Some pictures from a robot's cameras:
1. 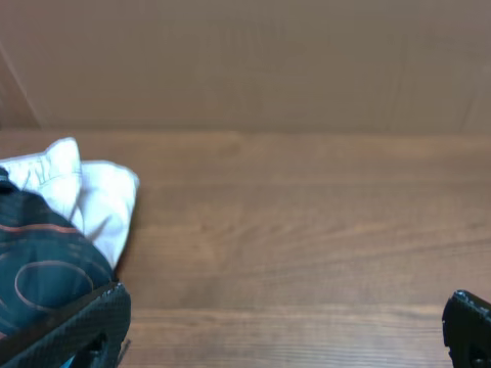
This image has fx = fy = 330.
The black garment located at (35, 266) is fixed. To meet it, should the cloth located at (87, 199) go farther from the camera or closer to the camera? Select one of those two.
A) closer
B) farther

A)

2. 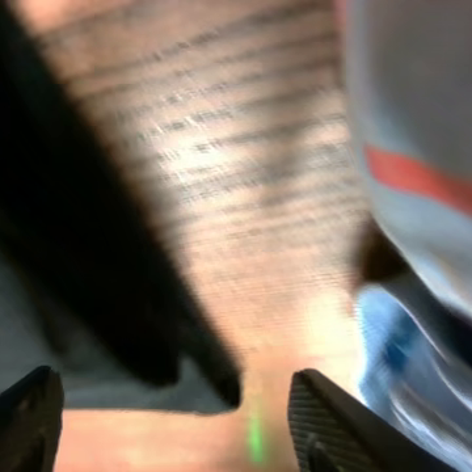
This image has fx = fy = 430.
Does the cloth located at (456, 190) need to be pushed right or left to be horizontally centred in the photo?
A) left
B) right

A)

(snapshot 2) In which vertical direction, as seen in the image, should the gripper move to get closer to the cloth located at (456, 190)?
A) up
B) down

A)

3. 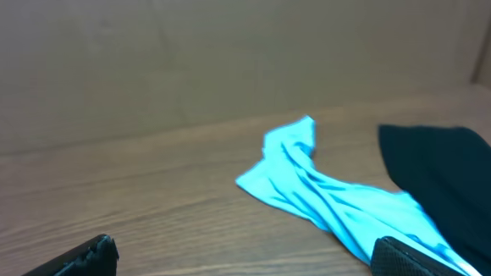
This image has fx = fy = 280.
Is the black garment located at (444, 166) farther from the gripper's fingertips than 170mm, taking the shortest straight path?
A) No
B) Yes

B)

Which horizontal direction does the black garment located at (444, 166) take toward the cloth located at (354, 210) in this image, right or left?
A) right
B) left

B)

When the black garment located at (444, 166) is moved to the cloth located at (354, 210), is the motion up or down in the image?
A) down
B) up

A)

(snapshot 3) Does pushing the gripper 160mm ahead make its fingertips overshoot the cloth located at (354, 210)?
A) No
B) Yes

A)

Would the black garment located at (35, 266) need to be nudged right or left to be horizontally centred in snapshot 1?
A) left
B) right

B)

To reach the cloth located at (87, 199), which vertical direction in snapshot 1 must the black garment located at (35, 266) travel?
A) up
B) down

A)

